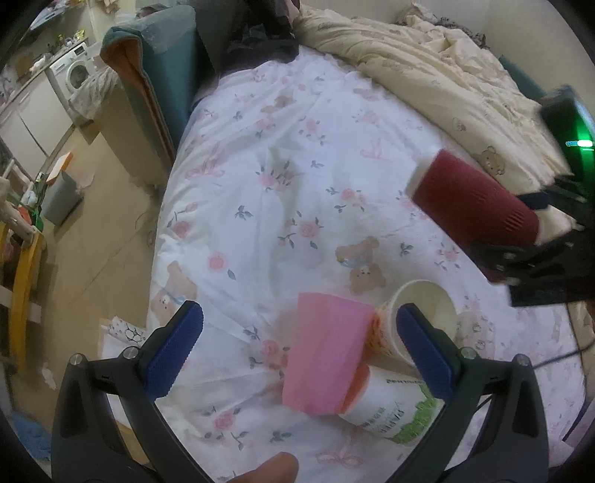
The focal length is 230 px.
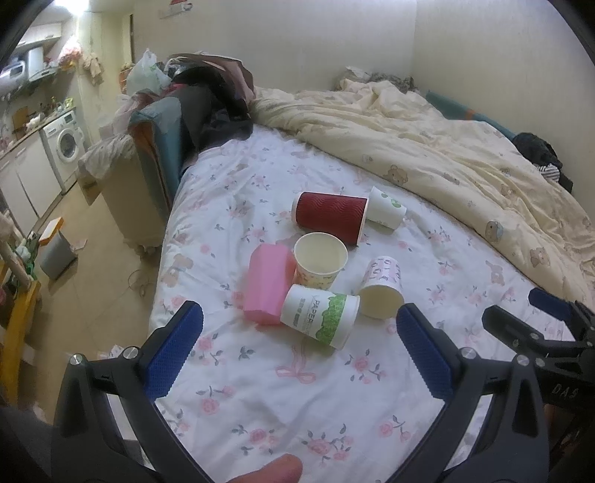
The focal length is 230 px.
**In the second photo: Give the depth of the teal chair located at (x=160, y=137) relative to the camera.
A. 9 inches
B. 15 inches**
B. 15 inches

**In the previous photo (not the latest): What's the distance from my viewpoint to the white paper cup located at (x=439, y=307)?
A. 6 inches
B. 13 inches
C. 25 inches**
A. 6 inches

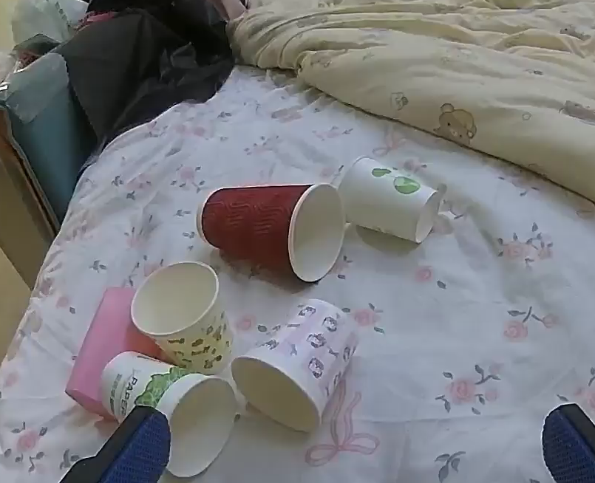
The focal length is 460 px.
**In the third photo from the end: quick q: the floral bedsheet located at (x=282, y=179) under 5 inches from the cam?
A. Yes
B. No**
B. No

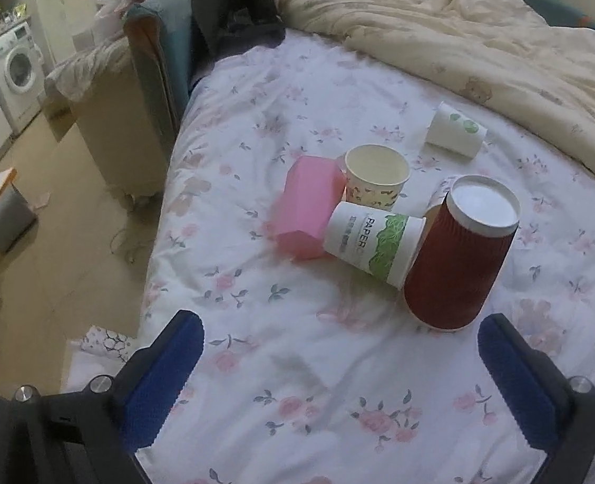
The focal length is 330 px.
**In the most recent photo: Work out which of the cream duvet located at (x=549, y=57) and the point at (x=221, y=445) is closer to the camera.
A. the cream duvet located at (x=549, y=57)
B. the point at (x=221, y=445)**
B. the point at (x=221, y=445)

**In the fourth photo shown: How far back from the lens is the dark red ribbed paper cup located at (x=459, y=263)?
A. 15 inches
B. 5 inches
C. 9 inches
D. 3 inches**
C. 9 inches

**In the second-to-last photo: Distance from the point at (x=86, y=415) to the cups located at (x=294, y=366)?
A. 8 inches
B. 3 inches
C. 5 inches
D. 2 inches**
A. 8 inches

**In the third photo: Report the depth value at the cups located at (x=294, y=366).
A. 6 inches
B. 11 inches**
B. 11 inches

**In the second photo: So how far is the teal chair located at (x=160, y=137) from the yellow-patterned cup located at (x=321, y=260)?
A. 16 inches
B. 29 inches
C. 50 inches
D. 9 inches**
A. 16 inches

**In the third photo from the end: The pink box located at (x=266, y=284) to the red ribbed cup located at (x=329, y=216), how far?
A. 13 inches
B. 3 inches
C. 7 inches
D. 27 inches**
C. 7 inches

